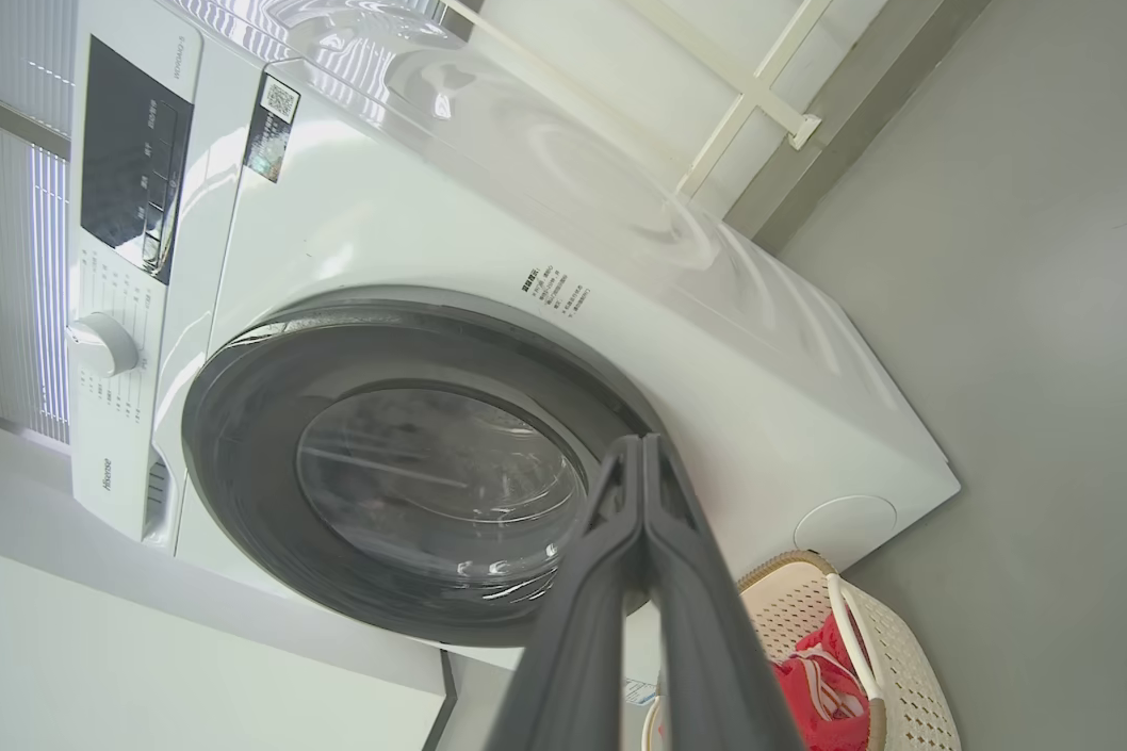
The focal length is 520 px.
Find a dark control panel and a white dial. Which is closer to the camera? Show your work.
Dark control panel: at (137, 176), depth ~ 36.6 cm
White dial: at (102, 344), depth ~ 43.7 cm
Compare the depths: 36.6 < 43.7
Answer: dark control panel
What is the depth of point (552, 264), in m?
0.39
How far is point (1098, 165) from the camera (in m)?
0.58
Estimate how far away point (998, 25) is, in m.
0.86
